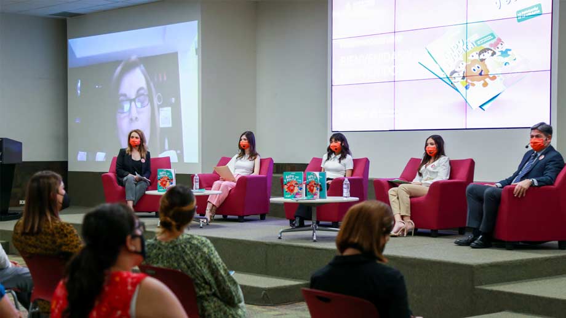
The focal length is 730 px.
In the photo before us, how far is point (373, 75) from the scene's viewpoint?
28.2 feet

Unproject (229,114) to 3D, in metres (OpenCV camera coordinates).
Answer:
(-0.75, -0.62, 10.16)

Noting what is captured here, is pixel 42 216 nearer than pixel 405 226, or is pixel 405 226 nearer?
pixel 42 216

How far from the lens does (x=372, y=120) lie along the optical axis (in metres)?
8.65

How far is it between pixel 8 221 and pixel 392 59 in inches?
210

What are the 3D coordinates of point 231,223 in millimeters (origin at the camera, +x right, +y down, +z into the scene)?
(-576, 721, 8148)

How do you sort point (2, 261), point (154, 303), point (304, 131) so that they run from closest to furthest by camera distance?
point (154, 303) < point (2, 261) < point (304, 131)

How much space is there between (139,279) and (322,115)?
8.12 m

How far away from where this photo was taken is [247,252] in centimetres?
639

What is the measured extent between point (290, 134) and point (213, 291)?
7.27 metres

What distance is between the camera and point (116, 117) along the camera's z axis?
35.8 feet

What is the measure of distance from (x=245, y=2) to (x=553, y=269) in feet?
20.8

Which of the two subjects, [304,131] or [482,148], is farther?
[304,131]

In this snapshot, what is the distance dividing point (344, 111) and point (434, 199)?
251 cm

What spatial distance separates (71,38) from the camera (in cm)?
1150

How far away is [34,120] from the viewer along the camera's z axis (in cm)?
1151

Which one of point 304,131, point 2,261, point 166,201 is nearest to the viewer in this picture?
point 166,201

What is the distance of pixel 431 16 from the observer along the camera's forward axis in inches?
319

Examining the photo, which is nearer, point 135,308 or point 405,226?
point 135,308

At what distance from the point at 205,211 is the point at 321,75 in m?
2.75

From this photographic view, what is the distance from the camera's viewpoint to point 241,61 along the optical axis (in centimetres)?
1029

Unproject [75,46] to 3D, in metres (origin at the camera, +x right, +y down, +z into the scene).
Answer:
(-3.27, -1.77, 11.45)

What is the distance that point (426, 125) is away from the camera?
8.22 m
